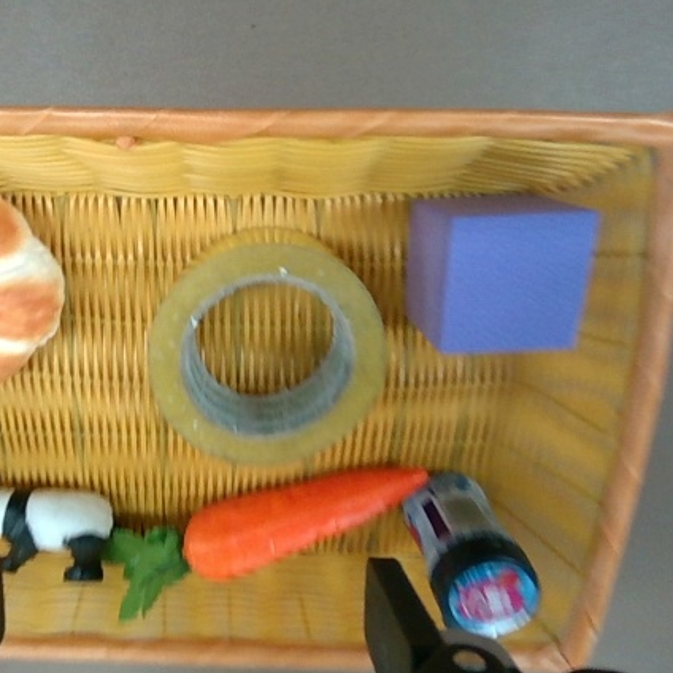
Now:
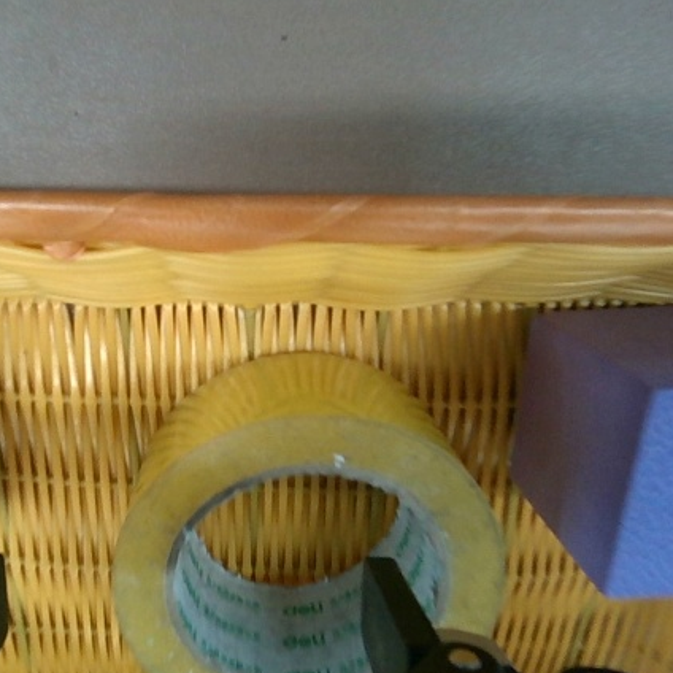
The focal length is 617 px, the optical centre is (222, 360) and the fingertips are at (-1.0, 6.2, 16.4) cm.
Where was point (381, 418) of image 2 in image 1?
[308, 249]
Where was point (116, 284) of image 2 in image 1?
[150, 178]
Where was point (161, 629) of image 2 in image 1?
[177, 390]
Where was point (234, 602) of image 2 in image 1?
[224, 399]
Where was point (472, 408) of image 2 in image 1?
[378, 267]
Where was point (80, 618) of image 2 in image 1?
[119, 424]
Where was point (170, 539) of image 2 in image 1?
[183, 326]
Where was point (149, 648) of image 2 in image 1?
[170, 404]
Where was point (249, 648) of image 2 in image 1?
[233, 417]
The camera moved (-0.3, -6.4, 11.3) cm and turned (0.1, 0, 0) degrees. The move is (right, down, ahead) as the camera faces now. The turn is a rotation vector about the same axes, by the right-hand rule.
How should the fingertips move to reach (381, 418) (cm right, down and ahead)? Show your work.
Match in image 1: (308, 249)
Lens distortion: small
Corrected for the turn = (308, 249) rotated by (-0.1, 0, 0) degrees = (308, 250)
Parallax in y = 250 - 418 = -168 px
Pixels from centre = 250 - 360 = -110 px
Depth = (focal length * move down - pixels from centre * move ahead) / parallax = (617 * (-6.4) - (-110) * 11.3) / (-168) = (-3948.8 - (-1243)) / (-168) = -2705.8 / (-168) = 16.1 cm
Right of the camera = (x - centre x) * depth / focal length = (381 - 222) * 16.1 / 617 = 4.1 cm
Down from the camera = (y - centre y) * depth / focal length = (418 - 360) * 16.1 / 617 = 1.5 cm
Offset = (right, down, depth) - fingertips = (4.1, 1.5, 16.1) - (-1.0, 6.2, 16.4) = (5.1, -4.7, -0.3) cm
Would the fingertips close on that exact spot? no
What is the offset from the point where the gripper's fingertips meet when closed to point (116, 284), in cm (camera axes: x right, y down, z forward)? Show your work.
Match in image 1: (150, 178)
Lens distortion: small
Corrected for the turn = (150, 178) rotated by (-0.1, 0, 0) degrees = (150, 179)
Parallax in y = 179 - 284 = -105 px
Pixels from centre = 179 - 360 = -181 px
Depth = (focal length * move down - pixels from centre * move ahead) / parallax = (617 * (-6.4) - (-181) * 11.3) / (-105) = (-3948.8 - (-2045.3)) / (-105) = -1903.5 / (-105) = 18.1 cm
Right of the camera = (x - centre x) * depth / focal length = (116 - 222) * 18.1 / 617 = -3.1 cm
Down from the camera = (y - centre y) * depth / focal length = (284 - 360) * 18.1 / 617 = -2.2 cm
Offset = (right, down, depth) - fingertips = (-3.1, -2.2, 18.1) - (-1.0, 6.2, 16.4) = (-2.1, -8.4, 1.7) cm
Would the fingertips close on that exact spot? no
